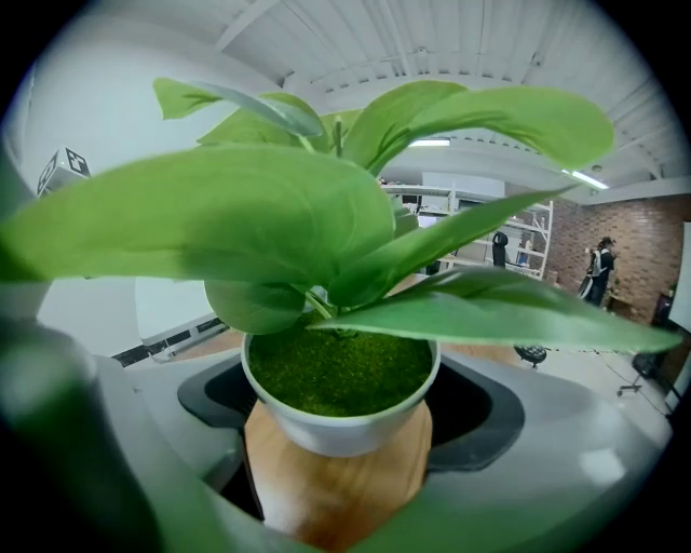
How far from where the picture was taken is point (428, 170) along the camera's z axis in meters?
3.15

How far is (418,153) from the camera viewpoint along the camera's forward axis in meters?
2.81

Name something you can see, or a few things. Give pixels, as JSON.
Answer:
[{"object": "small white pot", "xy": [339, 416]}]

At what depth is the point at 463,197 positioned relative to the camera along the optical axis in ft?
8.20
